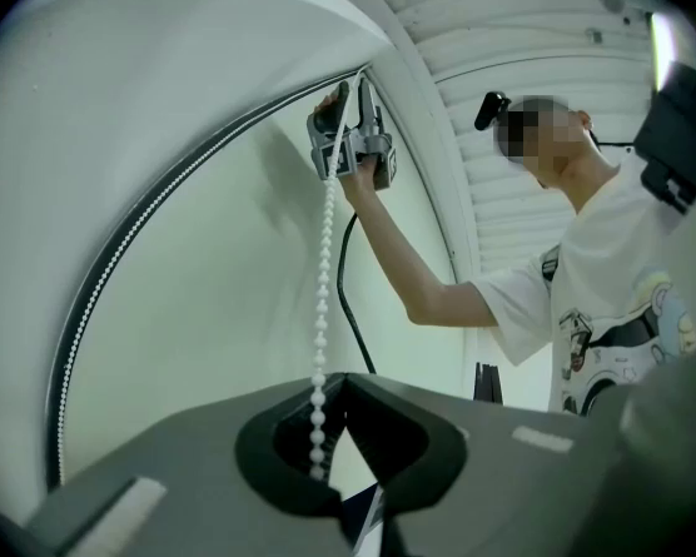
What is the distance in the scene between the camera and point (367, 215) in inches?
11.81

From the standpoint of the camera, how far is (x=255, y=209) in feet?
0.780

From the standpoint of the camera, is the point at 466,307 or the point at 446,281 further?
the point at 446,281

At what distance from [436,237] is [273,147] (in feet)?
4.123

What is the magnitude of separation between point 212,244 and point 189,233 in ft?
0.093

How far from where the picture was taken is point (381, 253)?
31.2 cm

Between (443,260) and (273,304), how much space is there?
1.457 m

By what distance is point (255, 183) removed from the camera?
0.784 ft

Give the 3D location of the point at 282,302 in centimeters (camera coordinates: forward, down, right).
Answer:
(26.1, 3.4, -9.4)

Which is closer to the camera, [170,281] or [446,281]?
[170,281]

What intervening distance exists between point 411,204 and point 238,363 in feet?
3.050

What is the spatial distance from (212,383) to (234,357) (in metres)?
0.040

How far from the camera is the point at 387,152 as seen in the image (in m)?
0.275

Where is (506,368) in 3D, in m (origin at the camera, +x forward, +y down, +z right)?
(2.084, 1.280, 2.279)

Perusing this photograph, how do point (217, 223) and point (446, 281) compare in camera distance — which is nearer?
point (217, 223)

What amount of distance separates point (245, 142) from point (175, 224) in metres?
0.163

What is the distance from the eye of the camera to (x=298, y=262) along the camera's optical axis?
0.291m

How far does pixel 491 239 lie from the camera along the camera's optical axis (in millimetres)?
1732

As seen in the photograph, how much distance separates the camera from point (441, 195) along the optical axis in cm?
125.0

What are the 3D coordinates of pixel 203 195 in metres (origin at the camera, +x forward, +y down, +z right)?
(0.181, -0.099, -0.169)

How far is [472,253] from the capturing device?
1.767 meters

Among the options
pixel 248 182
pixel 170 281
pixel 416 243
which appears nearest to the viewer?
pixel 170 281

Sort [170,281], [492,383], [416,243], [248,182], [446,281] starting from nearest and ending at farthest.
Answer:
1. [170,281]
2. [248,182]
3. [416,243]
4. [446,281]
5. [492,383]
